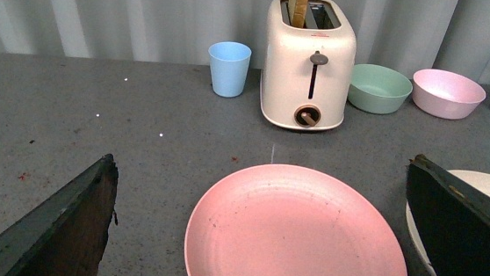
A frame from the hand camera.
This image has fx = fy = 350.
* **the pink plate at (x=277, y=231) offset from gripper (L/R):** right by 0.05 m
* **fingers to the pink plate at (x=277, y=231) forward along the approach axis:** 0.20 m
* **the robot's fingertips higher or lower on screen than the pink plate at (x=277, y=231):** higher
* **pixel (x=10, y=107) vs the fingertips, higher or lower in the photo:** higher
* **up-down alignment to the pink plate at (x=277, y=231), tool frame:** down by 0.27 m
